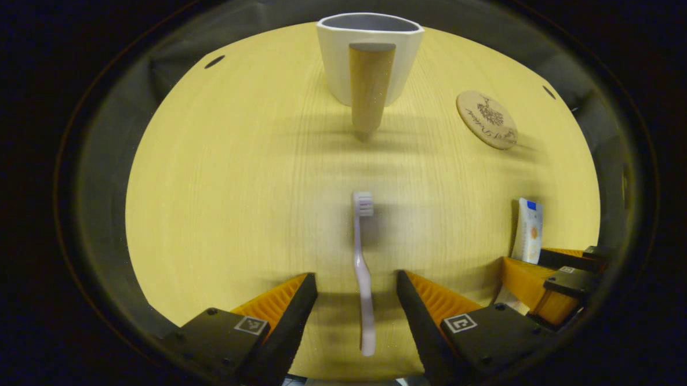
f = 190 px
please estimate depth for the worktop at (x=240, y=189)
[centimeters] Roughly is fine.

Approximately 16 centimeters.

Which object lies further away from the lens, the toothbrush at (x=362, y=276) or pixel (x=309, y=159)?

Looks like pixel (x=309, y=159).

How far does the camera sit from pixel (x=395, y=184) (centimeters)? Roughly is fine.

15 centimeters, roughly.

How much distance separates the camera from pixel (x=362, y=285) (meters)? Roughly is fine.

Maybe 0.13 meters.

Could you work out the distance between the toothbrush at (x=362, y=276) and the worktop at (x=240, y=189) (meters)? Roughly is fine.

0.14 meters

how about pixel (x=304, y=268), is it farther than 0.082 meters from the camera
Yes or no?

yes

